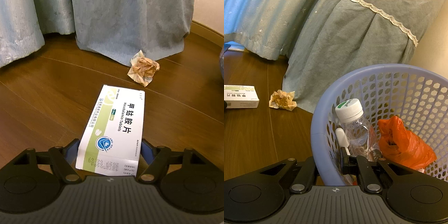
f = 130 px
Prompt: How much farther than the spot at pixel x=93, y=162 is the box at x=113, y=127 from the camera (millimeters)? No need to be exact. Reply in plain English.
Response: I'd say 24mm.

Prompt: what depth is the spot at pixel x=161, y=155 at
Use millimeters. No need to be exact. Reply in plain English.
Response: 84mm, roughly.

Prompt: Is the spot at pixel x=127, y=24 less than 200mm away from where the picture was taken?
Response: Nope

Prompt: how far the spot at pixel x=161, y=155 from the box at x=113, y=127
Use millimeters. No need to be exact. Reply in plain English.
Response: Roughly 77mm.

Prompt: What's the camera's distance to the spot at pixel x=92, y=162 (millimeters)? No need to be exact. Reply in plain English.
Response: Somewhere near 129mm.

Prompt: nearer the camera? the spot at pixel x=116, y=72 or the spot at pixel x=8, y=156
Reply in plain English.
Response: The closer one is the spot at pixel x=8, y=156.

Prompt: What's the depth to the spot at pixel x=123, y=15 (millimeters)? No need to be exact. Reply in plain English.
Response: Roughly 226mm.

